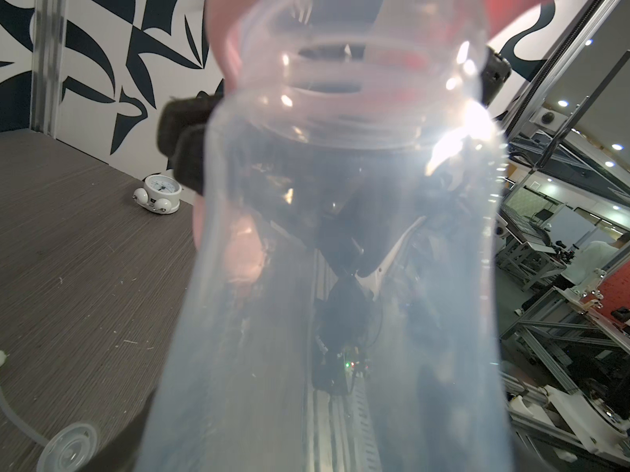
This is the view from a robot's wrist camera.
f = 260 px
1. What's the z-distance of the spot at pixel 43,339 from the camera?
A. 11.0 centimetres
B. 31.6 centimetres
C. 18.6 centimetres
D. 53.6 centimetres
B
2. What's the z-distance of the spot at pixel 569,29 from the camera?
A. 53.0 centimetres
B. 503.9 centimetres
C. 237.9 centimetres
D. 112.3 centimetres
A
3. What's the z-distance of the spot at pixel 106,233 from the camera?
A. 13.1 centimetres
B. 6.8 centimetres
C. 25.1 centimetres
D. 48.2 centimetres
D
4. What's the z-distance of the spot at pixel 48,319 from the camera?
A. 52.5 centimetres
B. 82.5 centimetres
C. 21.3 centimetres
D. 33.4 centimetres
D
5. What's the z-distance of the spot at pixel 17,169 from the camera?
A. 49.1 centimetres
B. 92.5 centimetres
A
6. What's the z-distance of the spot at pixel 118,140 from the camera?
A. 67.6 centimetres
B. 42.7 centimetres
A
